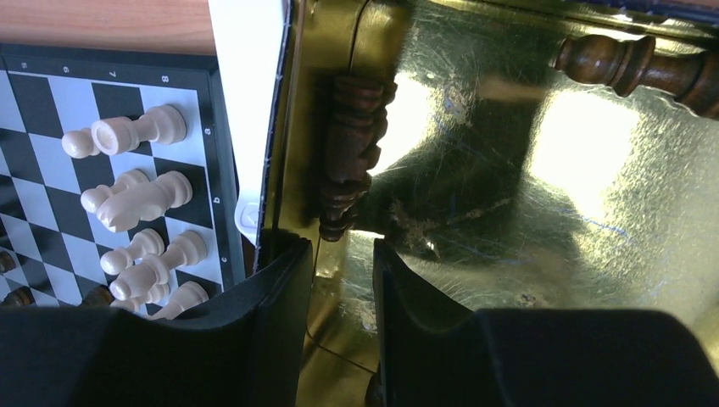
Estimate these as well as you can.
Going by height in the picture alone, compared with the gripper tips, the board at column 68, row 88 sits higher.
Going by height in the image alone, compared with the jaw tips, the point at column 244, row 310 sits lower.
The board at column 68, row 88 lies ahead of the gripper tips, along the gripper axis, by 2.9 inches.
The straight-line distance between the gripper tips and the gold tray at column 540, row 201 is 3.0 inches.
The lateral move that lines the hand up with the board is 5.3 inches to the left.
